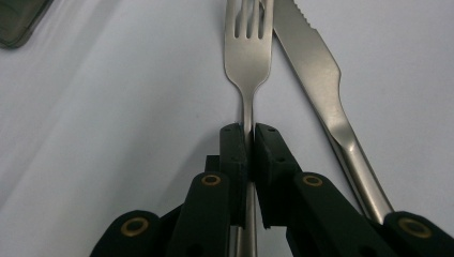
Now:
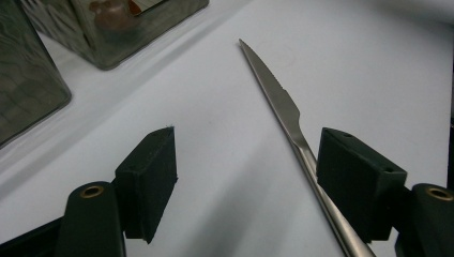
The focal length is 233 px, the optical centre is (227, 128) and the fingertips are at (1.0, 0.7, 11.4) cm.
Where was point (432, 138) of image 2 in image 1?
out of view
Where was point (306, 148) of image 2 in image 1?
[352, 141]
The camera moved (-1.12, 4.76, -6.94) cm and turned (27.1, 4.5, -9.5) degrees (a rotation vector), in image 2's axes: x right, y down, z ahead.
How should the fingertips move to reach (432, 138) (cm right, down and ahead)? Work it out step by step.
Same point in image 1: out of view, so can't triangulate
Depth ≈ 19.6 cm
Right of the camera ≈ 17.4 cm
Down from the camera ≈ 0.8 cm
Offset = (right, down, depth) − fingertips = (17.4, 0.8, 19.6) − (1.0, 0.7, 11.4) = (16.4, 0.1, 8.2) cm
Is that point where the fingertips would close? no
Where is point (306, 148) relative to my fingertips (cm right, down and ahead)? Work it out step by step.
Same point in image 1: (352, 141)
Lens distortion: small
Without the rotation = (352, 141) rotated by (-27.1, -4.5, 9.5) degrees = (334, 284)
Disparity in y = 284 − 148 = 136 px
Pixels from centre = 284 − 128 = 156 px
Depth = (focal length × move down − pixels from centre × move ahead) ÷ disparity = (233 × 4.76 − 156 × (-6.94)) ÷ 136 = (1109.08 − (-1082.64)) ÷ 136 = 2191.72 ÷ 136 = 16.1 cm
Right of the camera = (x − centre x) × depth ÷ focal length = (306 − 227) × 16.1 ÷ 233 = 5.5 cm
Down from the camera = (y − centre y) × depth ÷ focal length = (148 − 128) × 16.1 ÷ 233 = 1.4 cm
Offset = (right, down, depth) − fingertips = (5.5, 1.4, 16.1) − (1.0, 0.7, 11.4) = (4.5, 0.7, 4.7) cm
Is that point where the fingertips would close? no
